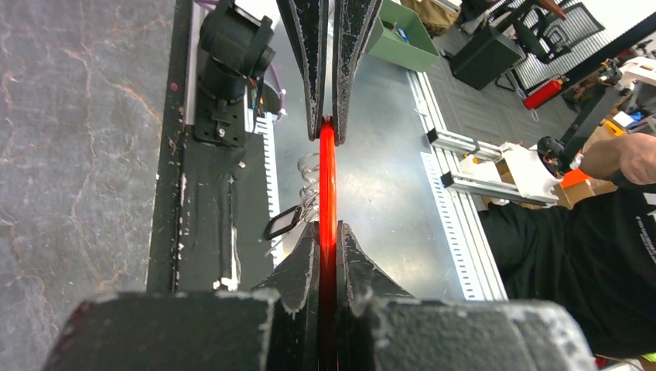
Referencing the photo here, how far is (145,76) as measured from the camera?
457 millimetres

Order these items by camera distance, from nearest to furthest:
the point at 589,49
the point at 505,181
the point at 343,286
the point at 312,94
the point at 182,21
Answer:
the point at 343,286, the point at 312,94, the point at 182,21, the point at 505,181, the point at 589,49

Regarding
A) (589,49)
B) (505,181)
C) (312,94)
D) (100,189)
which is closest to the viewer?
(312,94)

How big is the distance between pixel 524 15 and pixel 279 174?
3717mm

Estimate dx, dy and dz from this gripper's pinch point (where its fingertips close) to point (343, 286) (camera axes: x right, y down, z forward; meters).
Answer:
(0.004, 0.006, -0.068)

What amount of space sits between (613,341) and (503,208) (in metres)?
0.389

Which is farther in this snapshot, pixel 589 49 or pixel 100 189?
pixel 589 49

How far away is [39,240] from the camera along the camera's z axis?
0.315 meters

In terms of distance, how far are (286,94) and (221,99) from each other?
0.445 ft

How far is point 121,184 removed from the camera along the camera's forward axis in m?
0.377

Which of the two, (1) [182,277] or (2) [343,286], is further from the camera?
(1) [182,277]

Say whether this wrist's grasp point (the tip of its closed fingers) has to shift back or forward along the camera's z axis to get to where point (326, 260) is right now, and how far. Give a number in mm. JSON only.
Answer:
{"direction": "back", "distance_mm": 51}

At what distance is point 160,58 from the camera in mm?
482

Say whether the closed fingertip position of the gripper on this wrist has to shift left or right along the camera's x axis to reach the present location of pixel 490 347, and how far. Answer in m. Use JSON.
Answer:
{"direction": "right", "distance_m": 0.016}

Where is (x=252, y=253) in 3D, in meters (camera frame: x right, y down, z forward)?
(-0.101, 0.084, 0.417)

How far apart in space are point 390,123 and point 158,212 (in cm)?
48.4

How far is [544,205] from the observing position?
89.1cm

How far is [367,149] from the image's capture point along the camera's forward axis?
62.7 centimetres

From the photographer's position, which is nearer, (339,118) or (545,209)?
(339,118)

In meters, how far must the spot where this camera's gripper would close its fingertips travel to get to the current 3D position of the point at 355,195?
0.408

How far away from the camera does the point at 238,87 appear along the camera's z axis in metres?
0.470

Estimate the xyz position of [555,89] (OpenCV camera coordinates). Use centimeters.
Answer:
(234.6, -102.5, 349.0)

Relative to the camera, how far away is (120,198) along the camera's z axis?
37.0cm

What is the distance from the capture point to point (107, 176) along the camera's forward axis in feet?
1.224

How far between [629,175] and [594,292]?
27.9 centimetres

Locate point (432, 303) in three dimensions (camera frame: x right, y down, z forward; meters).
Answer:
(0.010, 0.012, 0.033)

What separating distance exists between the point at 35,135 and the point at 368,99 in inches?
21.37
